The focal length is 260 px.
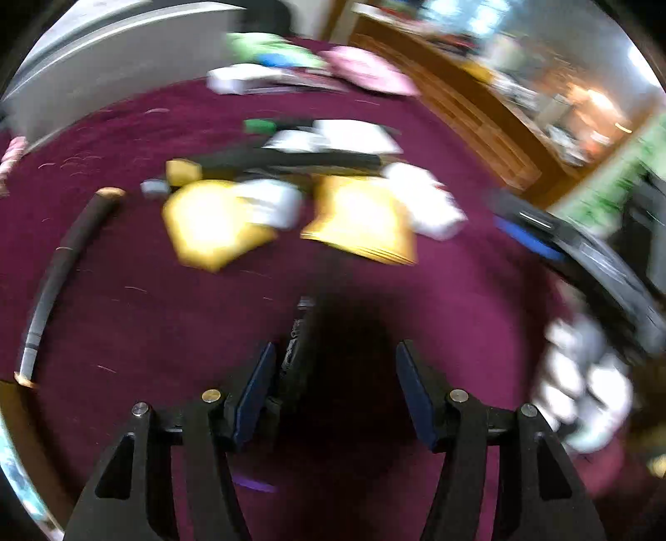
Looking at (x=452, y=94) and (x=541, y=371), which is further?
(x=452, y=94)

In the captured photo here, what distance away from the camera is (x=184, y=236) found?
4.58 inches

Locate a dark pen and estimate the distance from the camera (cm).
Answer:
[296,344], 13.3 cm

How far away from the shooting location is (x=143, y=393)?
0.314 feet

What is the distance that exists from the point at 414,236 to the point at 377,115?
0.622 ft

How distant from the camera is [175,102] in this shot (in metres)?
0.179

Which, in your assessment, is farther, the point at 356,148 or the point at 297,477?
the point at 356,148

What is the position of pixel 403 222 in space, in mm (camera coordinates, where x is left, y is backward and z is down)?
(-49, -173, -42)

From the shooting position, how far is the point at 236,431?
0.206 ft

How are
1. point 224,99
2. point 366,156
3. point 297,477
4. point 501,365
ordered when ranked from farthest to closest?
point 224,99, point 501,365, point 366,156, point 297,477

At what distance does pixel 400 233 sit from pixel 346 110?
0.634 feet

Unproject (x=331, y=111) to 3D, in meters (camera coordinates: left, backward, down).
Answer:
(0.002, -0.244, -0.194)

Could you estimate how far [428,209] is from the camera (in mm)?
186

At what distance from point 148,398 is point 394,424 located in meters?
0.140

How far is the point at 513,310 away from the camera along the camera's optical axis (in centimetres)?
21.3

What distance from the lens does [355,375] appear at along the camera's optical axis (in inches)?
5.50

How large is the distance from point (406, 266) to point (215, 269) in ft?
0.430

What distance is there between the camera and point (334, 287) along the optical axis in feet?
0.518
